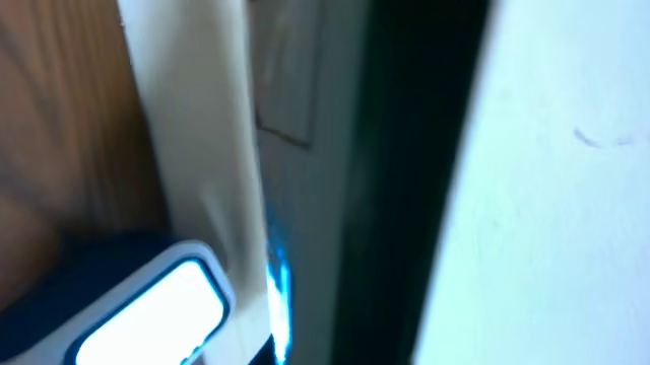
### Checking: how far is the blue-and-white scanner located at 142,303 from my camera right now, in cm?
Approx. 18.7 cm

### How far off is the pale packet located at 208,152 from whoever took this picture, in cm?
Approx. 25.9 cm

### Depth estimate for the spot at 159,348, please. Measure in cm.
Approx. 20.2 cm

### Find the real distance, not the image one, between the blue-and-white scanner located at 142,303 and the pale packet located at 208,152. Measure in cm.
Approx. 11.8 cm

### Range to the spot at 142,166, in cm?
Approx. 27.1 cm

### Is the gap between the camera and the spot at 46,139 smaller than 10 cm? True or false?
False

